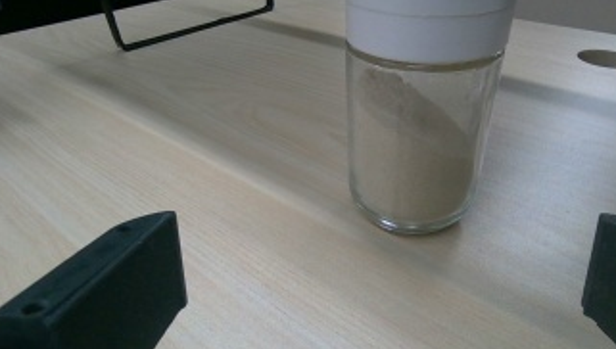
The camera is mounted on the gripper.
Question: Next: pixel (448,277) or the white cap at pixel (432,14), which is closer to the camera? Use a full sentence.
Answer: Between pixel (448,277) and the white cap at pixel (432,14), the lens is nearest to the white cap at pixel (432,14).

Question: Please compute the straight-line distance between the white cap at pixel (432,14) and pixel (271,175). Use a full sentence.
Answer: The vector from the white cap at pixel (432,14) to pixel (271,175) has a length of 10.7 cm.

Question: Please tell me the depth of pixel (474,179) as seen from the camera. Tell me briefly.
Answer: Pixel (474,179) has a depth from the camera of 15.5 cm.

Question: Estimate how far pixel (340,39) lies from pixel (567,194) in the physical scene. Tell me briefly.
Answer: The estimated distance from pixel (340,39) to pixel (567,194) is 23.7 cm.

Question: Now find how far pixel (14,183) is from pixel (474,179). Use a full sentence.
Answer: In the real scene, pixel (474,179) and pixel (14,183) are separated by 20.7 cm, point to point.

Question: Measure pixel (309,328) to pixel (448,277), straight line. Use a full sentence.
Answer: Pixel (448,277) lies at a distance from pixel (309,328) of about 5.0 cm.

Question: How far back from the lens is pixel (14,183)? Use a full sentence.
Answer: As far as I can tell, pixel (14,183) is 20.7 cm from the camera.

